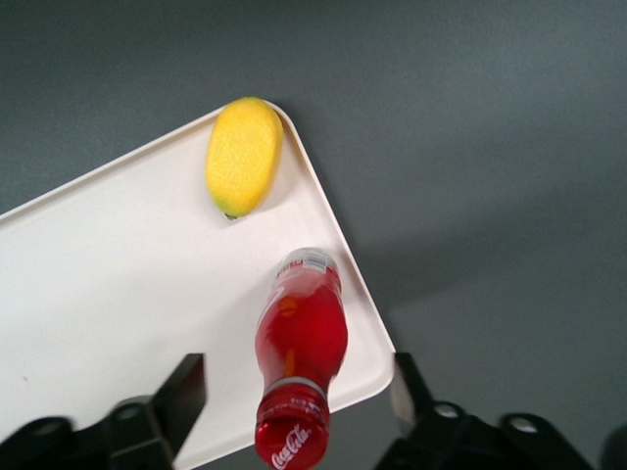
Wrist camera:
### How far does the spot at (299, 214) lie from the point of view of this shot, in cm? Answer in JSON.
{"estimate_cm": 30.1}

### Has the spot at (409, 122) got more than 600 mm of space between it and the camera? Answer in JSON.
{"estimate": false}

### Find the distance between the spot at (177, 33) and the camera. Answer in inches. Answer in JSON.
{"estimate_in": 10.9}

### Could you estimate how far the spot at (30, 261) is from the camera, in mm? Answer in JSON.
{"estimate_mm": 304}

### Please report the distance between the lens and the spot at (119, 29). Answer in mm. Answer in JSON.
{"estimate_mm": 276}

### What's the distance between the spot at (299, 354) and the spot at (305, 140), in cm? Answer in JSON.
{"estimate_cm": 18.4}

